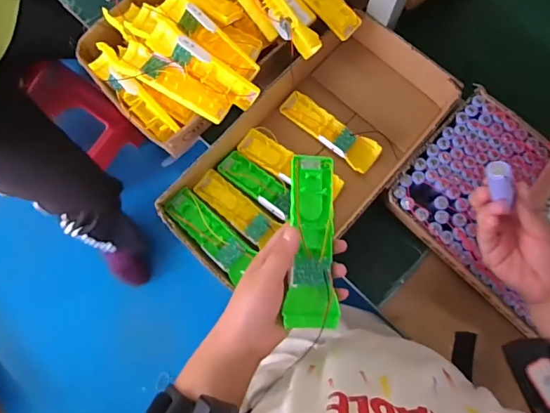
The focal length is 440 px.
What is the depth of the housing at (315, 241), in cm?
41.7
